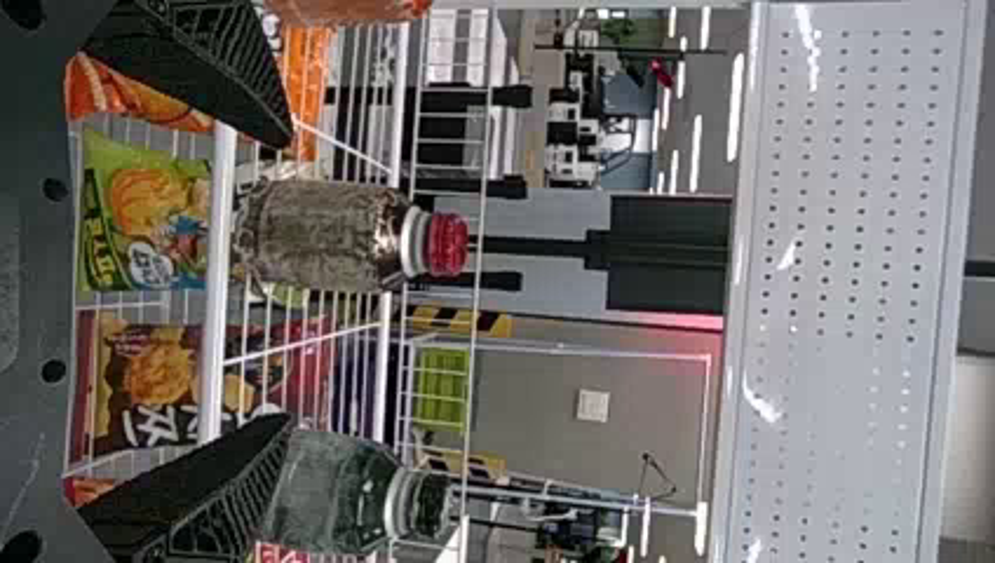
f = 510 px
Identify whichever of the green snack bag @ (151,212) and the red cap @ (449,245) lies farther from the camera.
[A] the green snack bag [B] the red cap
A

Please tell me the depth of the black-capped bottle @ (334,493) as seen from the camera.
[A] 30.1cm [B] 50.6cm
A

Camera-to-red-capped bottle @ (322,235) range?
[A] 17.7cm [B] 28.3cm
B

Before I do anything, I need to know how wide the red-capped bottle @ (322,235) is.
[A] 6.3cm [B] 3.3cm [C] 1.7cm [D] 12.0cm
A

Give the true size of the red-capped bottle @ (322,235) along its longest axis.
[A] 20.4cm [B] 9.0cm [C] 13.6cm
C

